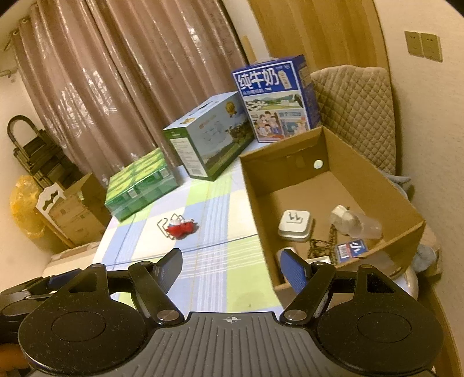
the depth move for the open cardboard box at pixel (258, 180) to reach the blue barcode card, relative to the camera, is closer
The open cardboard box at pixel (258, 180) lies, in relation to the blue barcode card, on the left side of it in the image.
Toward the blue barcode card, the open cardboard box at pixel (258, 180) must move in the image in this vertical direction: down.
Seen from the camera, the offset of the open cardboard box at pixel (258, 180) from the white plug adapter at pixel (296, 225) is 2.4 in to the left, 3.8 in up and 4.6 in forward.
